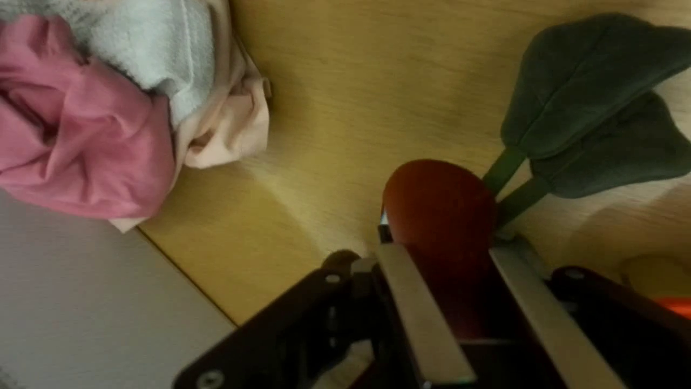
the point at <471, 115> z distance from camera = 23.2 centimetres
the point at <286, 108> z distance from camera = 27.5 centimetres
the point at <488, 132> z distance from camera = 23.3 centimetres
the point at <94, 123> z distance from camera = 22.3 centimetres
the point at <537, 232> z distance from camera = 24.7 centimetres
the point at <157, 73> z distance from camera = 21.7 centimetres
